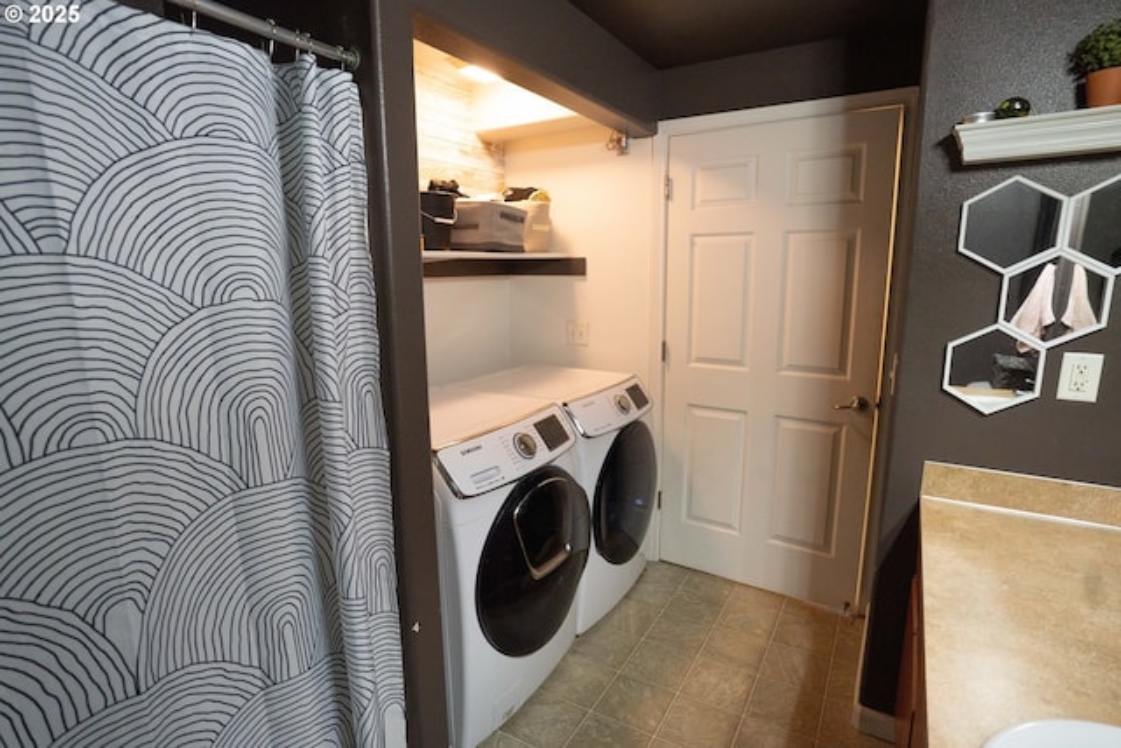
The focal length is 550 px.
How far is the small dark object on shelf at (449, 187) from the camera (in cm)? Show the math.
Edge pixels: (426, 187), (467, 196)
Physical size ≈ 14.3 cm
Apparent size = √((467 - 426)² + (196 - 187)²) = 42 px
Depth = focal length · physical size / apparent size = 550 · 14.3 / 42 = 187.3 cm
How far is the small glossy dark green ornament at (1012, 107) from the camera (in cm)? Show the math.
Edge pixels: (994, 110), (1031, 106)
Physical size ≈ 8.1 cm
Apparent size = √((1031 - 994)² + (110 - 106)²) = 37 px
Depth = focal length · physical size / apparent size = 550 · 8.1 / 37 = 120.4 cm
